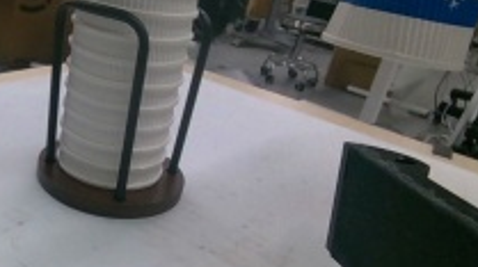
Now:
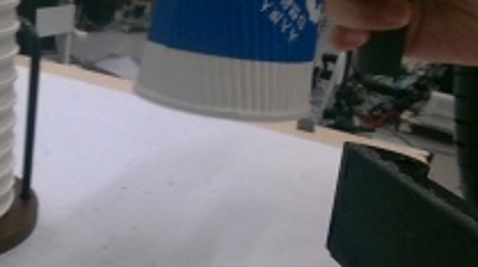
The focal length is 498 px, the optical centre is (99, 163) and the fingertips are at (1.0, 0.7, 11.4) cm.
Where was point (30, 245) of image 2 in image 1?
[176, 213]
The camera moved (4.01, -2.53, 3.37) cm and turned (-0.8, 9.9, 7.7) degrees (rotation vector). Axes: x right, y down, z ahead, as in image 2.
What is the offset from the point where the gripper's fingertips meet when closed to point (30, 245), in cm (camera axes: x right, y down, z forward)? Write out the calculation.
Same point in image 1: (176, 213)
Lens distortion: small
With the camera's turn undone = (176, 213) rotated by (0.8, -9.9, -7.7) degrees = (95, 201)
Disparity in x = 95 - 30 = 65 px
Pixels from centre = 95 - 99 = -4 px
Depth = (focal length · move right - pixels from centre · move ahead) / disparity = (498 · 4.01 - (-4) · 3.37) / 65 = (1996.98 - (-13.48)) / 65 = 2010.46 / 65 = 30.9 cm
Right of the camera = (x - centre x) · depth / focal length = (30 - 99) · 30.9 / 498 = -4.3 cm
Down from the camera = (y - centre y) · depth / focal length = (245 - 163) · 30.9 / 498 = 5.1 cm
Offset = (right, down, depth) - fingertips = (-4.3, 5.1, 30.9) - (1.0, 0.7, 11.4) = (-5.3, 4.4, 19.5) cm
Between the fingers? no
